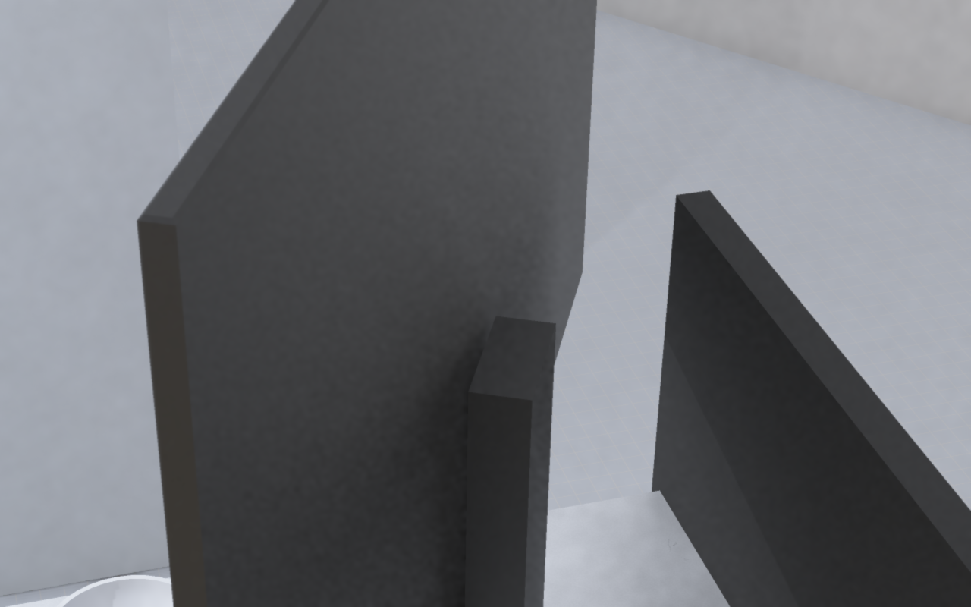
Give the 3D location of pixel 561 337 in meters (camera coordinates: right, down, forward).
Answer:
(0.041, 0.018, 1.019)

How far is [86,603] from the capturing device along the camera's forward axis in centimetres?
101.1

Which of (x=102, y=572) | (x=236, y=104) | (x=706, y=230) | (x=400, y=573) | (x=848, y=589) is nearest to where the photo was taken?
(x=236, y=104)

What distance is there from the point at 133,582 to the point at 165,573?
3.722 feet

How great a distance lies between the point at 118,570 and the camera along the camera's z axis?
2.118 meters

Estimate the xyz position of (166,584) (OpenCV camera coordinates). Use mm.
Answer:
(-173, 152, 1018)

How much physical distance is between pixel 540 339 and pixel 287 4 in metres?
2.809

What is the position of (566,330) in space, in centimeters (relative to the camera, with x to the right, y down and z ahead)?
(11.0, 3.7, 256.8)

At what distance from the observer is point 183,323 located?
375 millimetres

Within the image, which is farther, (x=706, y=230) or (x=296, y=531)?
(x=706, y=230)

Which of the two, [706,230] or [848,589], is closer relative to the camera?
[848,589]

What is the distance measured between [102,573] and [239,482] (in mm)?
1746

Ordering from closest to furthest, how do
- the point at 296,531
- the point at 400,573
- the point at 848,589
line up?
the point at 296,531, the point at 400,573, the point at 848,589

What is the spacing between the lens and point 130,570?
6.964 feet

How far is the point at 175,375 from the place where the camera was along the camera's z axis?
0.382m

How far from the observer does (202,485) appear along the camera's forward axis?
40.1cm

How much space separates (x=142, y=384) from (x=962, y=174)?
4.945ft

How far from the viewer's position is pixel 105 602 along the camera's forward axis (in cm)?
101.6

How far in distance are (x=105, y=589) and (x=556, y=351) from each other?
0.905ft

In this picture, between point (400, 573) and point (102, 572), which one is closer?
point (400, 573)

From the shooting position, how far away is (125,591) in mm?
1020

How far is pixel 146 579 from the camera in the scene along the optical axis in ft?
3.348
